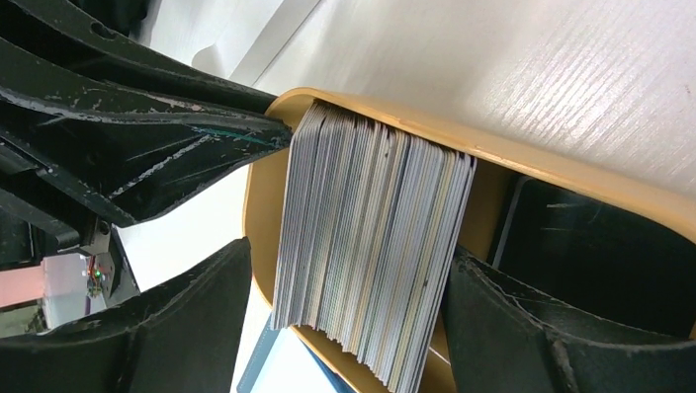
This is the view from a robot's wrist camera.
### How much farther into the scene does the spot at pixel [96, 287] lie than the spot at pixel [491, 287] in millimeters? Tell me briefly.
473 mm more distance.

### What is the distance between the camera and the spot at pixel [356, 159] in millimeters? Tell me briefly.
Approximately 149 mm.

### The spot at pixel [459, 86] farther than the spot at pixel [174, 341] by in millimeters? Tell me briefly.
Roughly 85 mm farther from the camera.

### Measure how far the spot at pixel [356, 159] and the credit cards located at [374, 246] are from each other. In millimeters, please. Answer in a sentence.
I get 31 mm.

### Depth to the credit cards located at [374, 246], please. In millimeters, please. Tell me briefly.
About 148 mm from the camera.

### Depth reading at the spot at pixel [170, 296] in millimeters? Tell me briefly.
92 mm or so.

